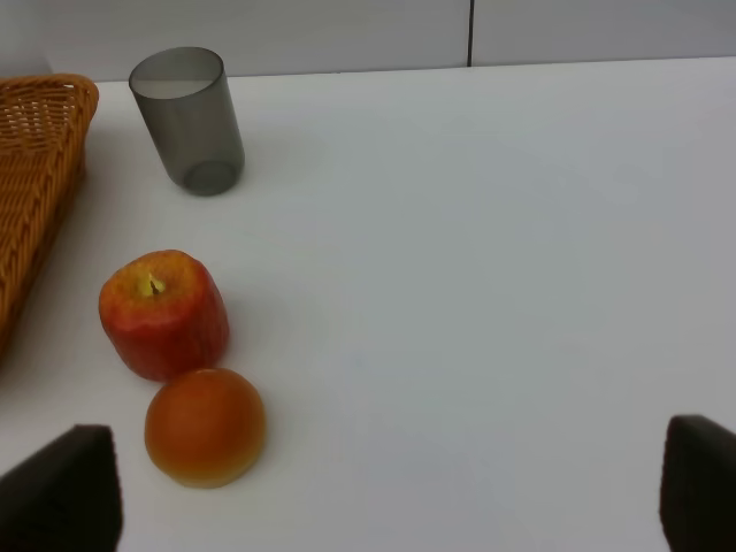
How far to go forward till I'm level with the red apple (millimetres)?
260 mm.

can u tell if the grey cup is left or right of gripper
Left.

Check whether the wicker basket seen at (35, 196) lies right of the TCP.
No.

In the approach direction, what's the distance between the fingertips and the orange peach-like fruit (millimetres)?
211 mm.

how much do we shift the wrist sideways to center the fingers on the red apple
(Unit: millimetres)
Left: 119 mm.

